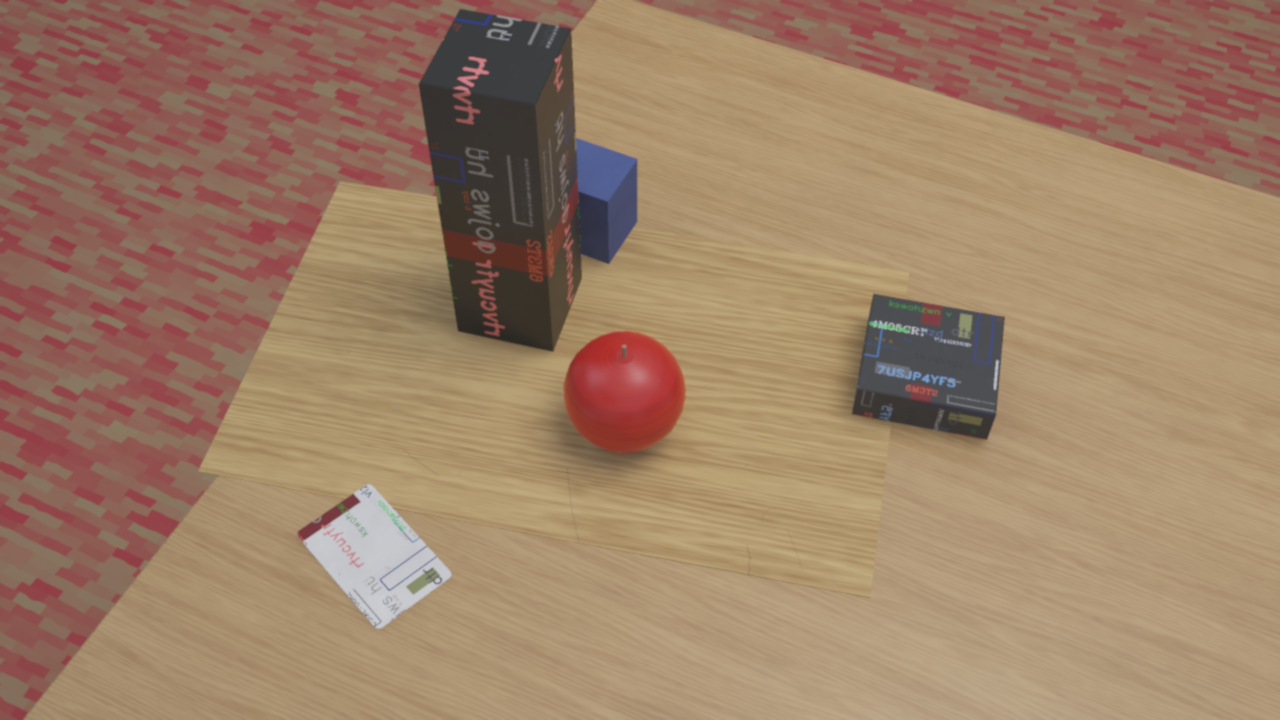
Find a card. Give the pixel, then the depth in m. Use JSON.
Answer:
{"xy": [374, 556], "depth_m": 0.807}

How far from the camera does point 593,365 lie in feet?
2.669

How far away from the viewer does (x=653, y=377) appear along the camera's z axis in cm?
81.0

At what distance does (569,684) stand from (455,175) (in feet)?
0.981

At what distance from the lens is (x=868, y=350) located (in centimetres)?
86.9

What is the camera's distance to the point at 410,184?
2.262 metres

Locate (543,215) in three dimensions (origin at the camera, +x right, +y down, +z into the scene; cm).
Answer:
(-5.7, -8.5, 80.0)

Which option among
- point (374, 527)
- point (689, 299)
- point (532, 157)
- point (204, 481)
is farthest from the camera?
point (204, 481)

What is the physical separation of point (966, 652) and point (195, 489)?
137.9 centimetres

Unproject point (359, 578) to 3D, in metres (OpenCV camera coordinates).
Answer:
(-0.165, 0.128, 0.798)

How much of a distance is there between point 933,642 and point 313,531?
37.1 cm

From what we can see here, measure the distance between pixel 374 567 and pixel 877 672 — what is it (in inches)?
11.73

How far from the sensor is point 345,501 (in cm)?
83.0

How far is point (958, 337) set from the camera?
0.876 metres

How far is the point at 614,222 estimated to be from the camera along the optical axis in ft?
3.053

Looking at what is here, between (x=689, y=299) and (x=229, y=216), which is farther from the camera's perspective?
(x=229, y=216)

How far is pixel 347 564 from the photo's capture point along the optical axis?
2.636 ft
